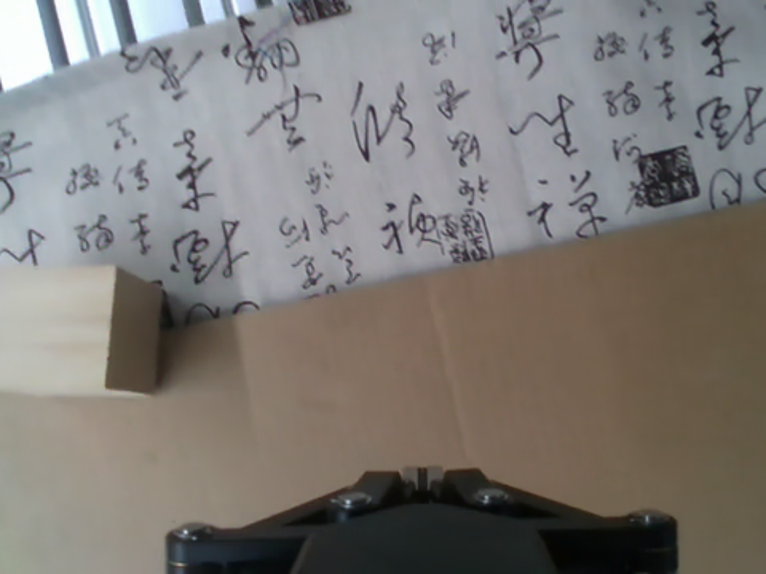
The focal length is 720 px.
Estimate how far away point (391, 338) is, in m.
0.402
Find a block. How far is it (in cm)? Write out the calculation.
Position in the image: (71, 343)
Opposite edges: (68, 394), (72, 268)
Size in pixels = sqrt((72 - 68)**2 + (394 - 268)**2) = 126 px
Real size ~ 5.9 cm
Distance from the camera = focal length * real size / size in pixels = 720 * 5.9 / 126 = 33.7 cm
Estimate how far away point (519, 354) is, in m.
0.403
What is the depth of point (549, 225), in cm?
41.2
